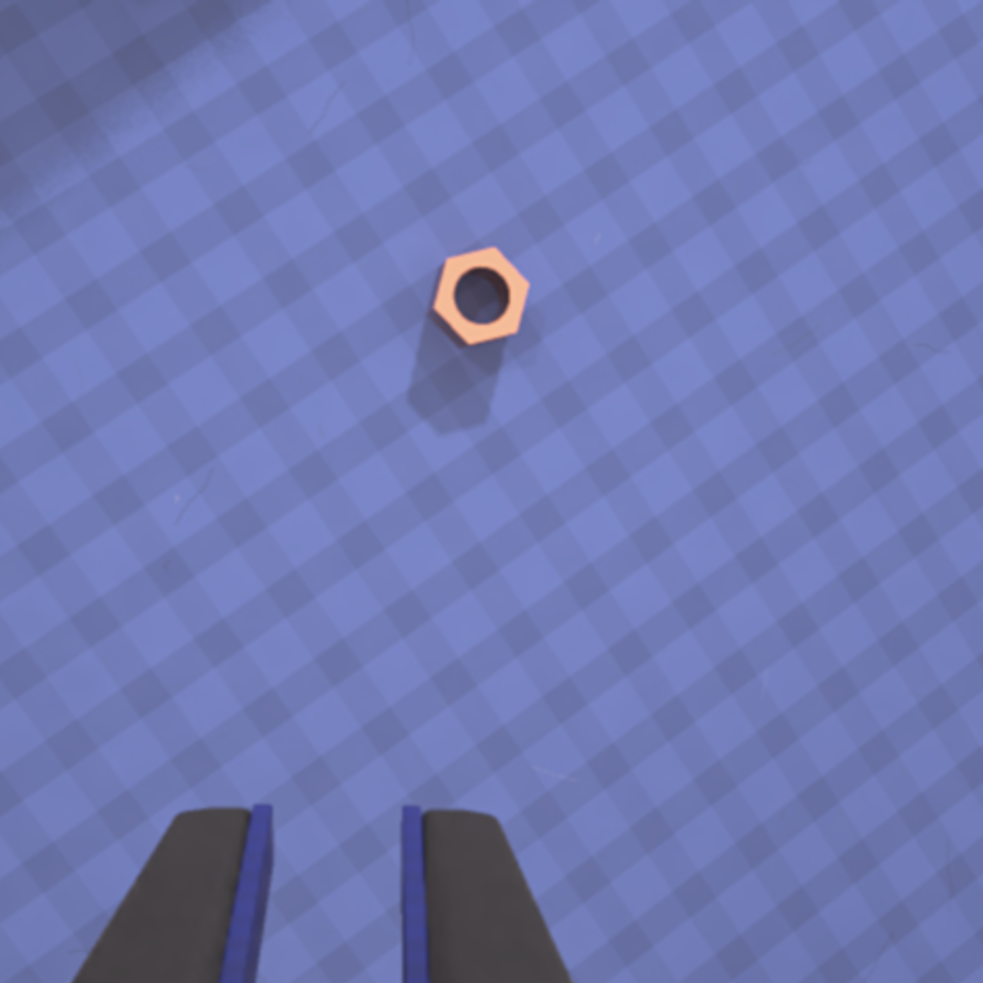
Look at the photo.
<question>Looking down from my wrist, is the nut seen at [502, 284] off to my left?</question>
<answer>no</answer>
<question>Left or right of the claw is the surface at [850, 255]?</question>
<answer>right</answer>
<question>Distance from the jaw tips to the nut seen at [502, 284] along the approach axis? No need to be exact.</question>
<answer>roughly 12 centimeters</answer>
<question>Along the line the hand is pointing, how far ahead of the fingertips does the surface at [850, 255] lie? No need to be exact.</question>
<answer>roughly 14 centimeters</answer>
